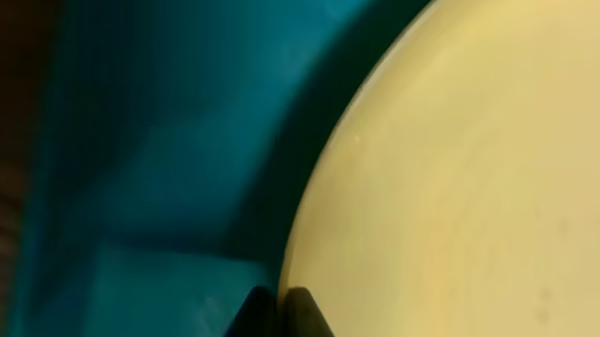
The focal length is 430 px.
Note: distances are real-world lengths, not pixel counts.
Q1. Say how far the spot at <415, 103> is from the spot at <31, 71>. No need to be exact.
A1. approx. 8 cm

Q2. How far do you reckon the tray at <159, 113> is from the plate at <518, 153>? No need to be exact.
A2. approx. 9 cm

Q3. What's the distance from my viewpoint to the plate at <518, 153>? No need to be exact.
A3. approx. 11 cm

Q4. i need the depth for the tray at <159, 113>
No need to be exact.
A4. approx. 9 cm

